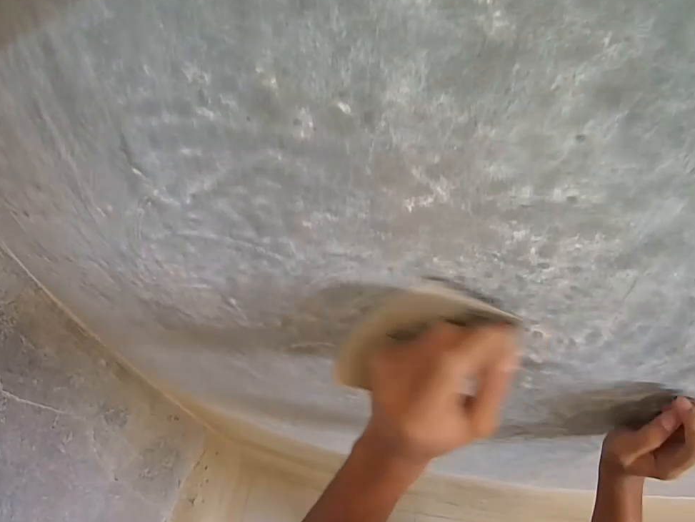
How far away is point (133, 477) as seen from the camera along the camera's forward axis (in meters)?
0.920

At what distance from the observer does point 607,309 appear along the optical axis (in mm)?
210

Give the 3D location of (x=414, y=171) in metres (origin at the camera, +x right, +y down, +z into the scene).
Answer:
(0.028, -0.038, 0.184)

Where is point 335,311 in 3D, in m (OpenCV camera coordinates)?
(-0.009, 0.036, 0.311)

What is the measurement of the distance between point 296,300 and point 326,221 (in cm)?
10.5

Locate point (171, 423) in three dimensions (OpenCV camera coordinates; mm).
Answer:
(-494, 420, 1066)

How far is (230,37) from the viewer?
0.517 feet

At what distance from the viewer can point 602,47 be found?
10.9cm

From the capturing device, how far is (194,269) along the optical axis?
33.9 centimetres

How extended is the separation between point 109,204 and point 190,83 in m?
0.171

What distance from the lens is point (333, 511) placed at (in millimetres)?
307

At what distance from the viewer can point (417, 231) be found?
21.5 centimetres

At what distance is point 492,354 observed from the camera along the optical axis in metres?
0.226

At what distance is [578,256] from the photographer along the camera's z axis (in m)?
0.188

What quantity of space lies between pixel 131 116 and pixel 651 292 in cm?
29.5
